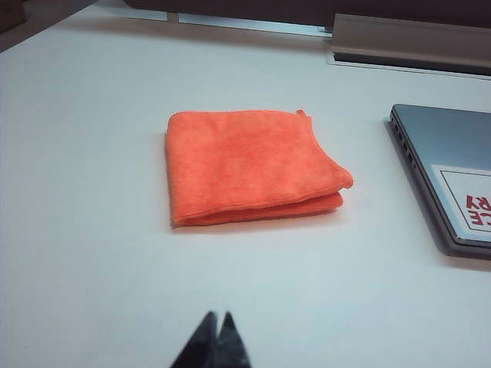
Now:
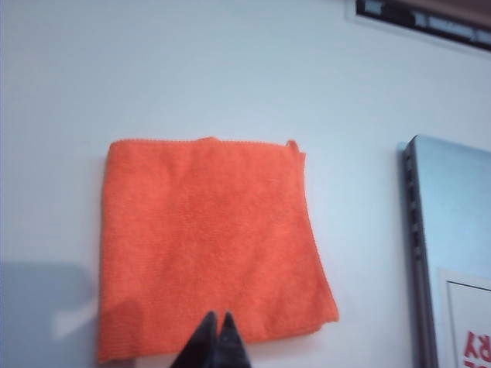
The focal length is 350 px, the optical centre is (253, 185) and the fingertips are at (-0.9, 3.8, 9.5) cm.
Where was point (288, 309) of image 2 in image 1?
[313, 182]
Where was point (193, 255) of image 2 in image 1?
[236, 164]
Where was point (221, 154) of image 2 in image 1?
[249, 117]
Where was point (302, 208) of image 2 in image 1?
[313, 140]
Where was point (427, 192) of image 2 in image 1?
[411, 131]
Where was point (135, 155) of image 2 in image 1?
[187, 120]
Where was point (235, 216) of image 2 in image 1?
[264, 145]
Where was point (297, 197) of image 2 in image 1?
[308, 135]
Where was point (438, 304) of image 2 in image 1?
[437, 184]
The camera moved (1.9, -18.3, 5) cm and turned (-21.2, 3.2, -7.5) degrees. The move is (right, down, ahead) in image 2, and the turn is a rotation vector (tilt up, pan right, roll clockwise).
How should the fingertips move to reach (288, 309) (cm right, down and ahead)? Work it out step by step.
Same point in image 1: (313, 182)
Lens distortion: small
Corrected for the turn = (313, 182) rotated by (21.2, -3.2, 7.5) degrees = (305, 54)
Disparity in y = 54 - 309 = -255 px
Pixels from centre = 54 - 185 = -131 px
Depth = (focal length · move down - pixels from centre · move ahead) / disparity = (350 · (-18.3) - (-131) · 5) / (-255) = (-6405 - (-655)) / (-255) = -5750 / (-255) = 22.5 cm
Right of the camera = (x - centre x) · depth / focal length = (288 - 253) · 22.5 / 350 = 2.2 cm
Down from the camera = (y - centre y) · depth / focal length = (309 - 185) · 22.5 / 350 = 8.0 cm
Offset = (right, down, depth) - fingertips = (2.2, 8.0, 22.5) - (-0.9, 3.8, 9.5) = (3.1, 4.2, 13.0) cm
Would the fingertips close on that exact spot? no
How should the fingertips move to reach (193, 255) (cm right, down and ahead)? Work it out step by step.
Same point in image 1: (236, 164)
Lens distortion: small
Corrected for the turn = (236, 164) rotated by (21.2, -3.2, 7.5) degrees = (226, 21)
Disparity in y = 21 - 255 = -234 px
Pixels from centre = 21 - 185 = -164 px
Depth = (focal length · move down - pixels from centre · move ahead) / disparity = (350 · (-18.3) - (-164) · 5) / (-234) = (-6405 - (-820)) / (-234) = -5585 / (-234) = 23.9 cm
Right of the camera = (x - centre x) · depth / focal length = (193 - 253) · 23.9 / 350 = -4.1 cm
Down from the camera = (y - centre y) · depth / focal length = (255 - 185) · 23.9 / 350 = 4.8 cm
Offset = (right, down, depth) - fingertips = (-4.1, 4.8, 23.9) - (-0.9, 3.8, 9.5) = (-3.2, 1.0, 14.4) cm
Would the fingertips close on that exact spot? no
